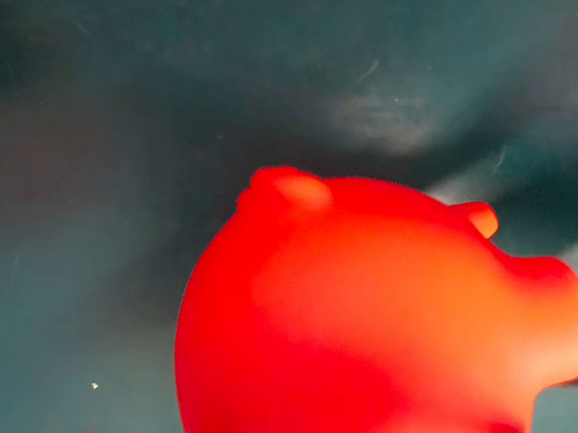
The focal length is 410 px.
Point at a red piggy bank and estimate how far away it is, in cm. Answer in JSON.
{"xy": [372, 344], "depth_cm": 9.6}
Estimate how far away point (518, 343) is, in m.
0.102
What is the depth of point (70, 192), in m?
0.147
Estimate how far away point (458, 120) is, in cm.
17.2
